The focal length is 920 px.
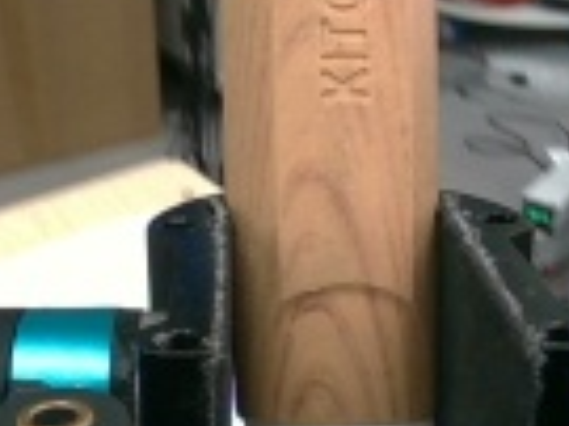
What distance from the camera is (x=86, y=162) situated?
230.1cm

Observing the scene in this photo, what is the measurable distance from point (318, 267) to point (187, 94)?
249.2 centimetres

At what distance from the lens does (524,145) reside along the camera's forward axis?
2.410 metres

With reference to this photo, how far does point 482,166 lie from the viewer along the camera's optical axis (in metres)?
2.316

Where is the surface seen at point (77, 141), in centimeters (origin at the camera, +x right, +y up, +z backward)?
(-52.8, 18.2, -231.2)

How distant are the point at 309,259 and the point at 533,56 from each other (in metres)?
3.030

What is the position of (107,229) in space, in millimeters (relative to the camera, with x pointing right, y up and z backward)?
(-146, -14, -744)

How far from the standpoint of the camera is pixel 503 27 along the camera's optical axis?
3155mm

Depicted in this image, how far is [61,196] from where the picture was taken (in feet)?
2.706

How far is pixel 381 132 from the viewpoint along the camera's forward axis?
9.4cm

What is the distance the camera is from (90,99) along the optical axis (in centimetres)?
227.8

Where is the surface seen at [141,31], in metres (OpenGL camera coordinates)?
(-0.360, 0.451, -2.282)

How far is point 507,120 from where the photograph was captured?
255.2 centimetres

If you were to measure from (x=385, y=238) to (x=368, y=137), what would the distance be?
1.0 cm

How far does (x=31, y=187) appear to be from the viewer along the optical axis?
7.140 feet
